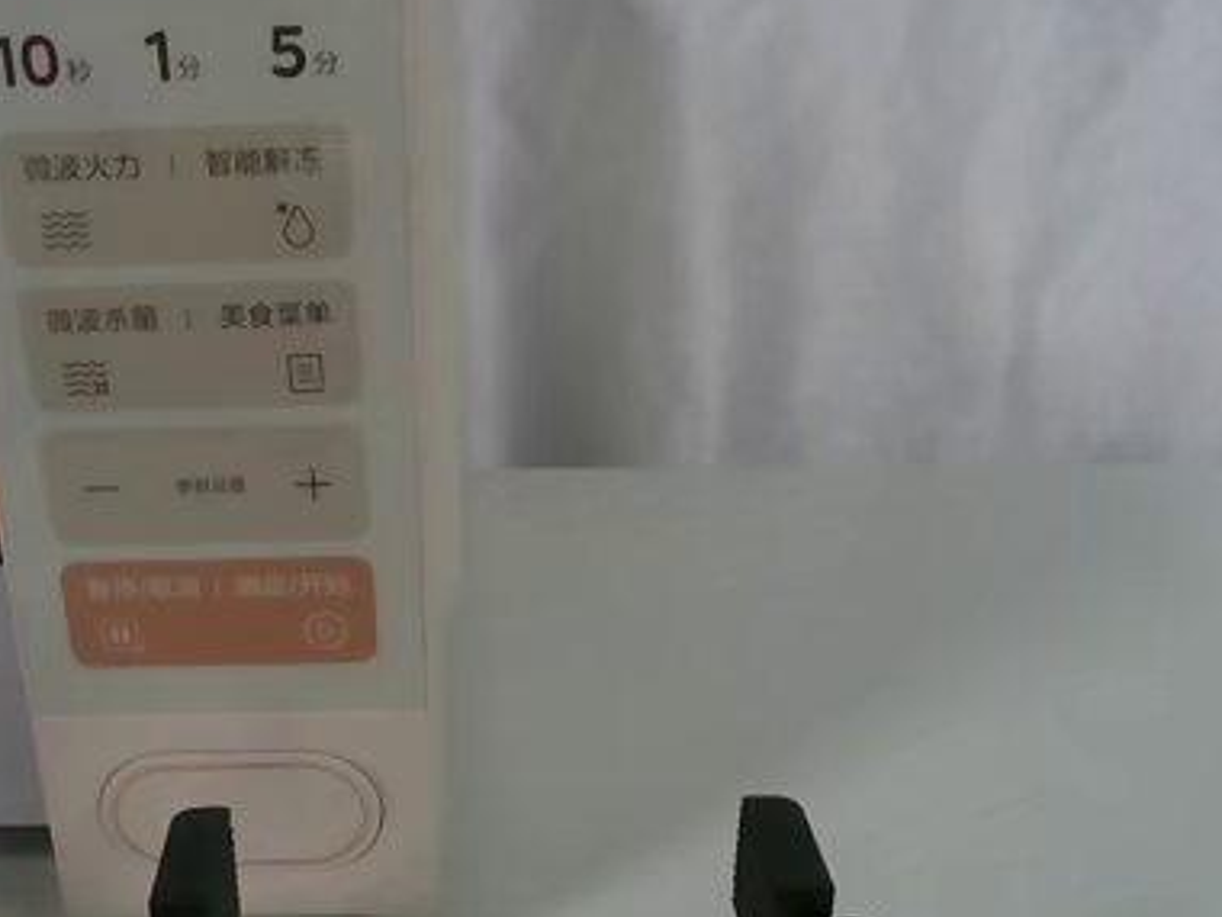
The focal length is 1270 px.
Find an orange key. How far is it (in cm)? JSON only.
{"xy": [220, 609], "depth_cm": 23.9}
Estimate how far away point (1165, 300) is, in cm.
55.2
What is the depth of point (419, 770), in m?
0.25
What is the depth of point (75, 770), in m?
0.25
